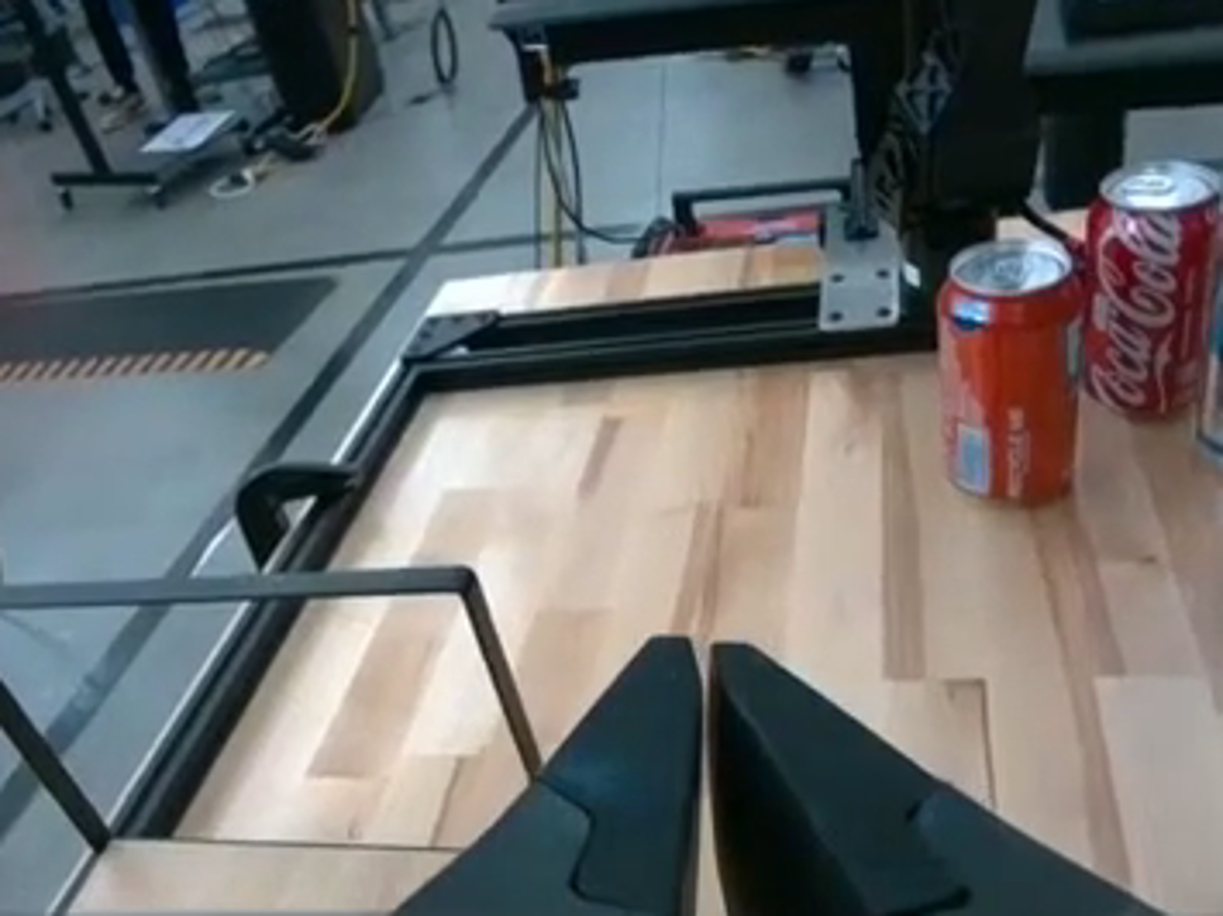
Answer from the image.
Input: The red can near column 1159, row 204 is how far from the camera?
Output: Approximately 541 millimetres
Input: Along its longest axis, how long is the orange can near column 1014, row 294?
Output: Approximately 127 millimetres
Input: Quick check: width of the orange can near column 1014, row 294?
Output: Approximately 61 millimetres
